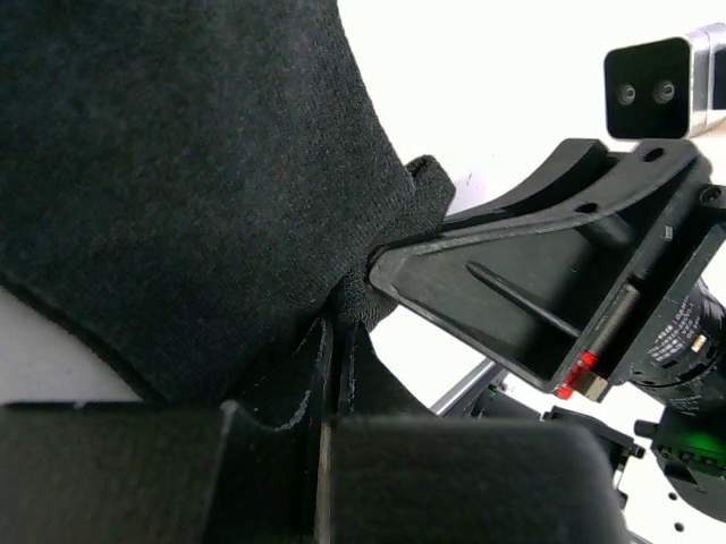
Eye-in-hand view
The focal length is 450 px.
How far off is the surface at (567, 312) from whoever took this picture? A rough figure will do. 160mm
How far off is the surface at (553, 31) from whoever took this picture? A rough figure will do. 251mm
How far off is the surface at (579, 303) from whoever took this picture? A rough figure will do. 159mm
How far off is the surface at (698, 481) from whoever took this picture? A rough figure will do. 223mm
How far off is the surface at (210, 40) from whoever took this picture? A rough figure will do. 85mm
How far off is the surface at (366, 81) from whoever took this picture? A rough figure will do. 134mm
Please determine how far apart the surface at (579, 303) and the surface at (366, 81) are. A rough figure will do. 106mm
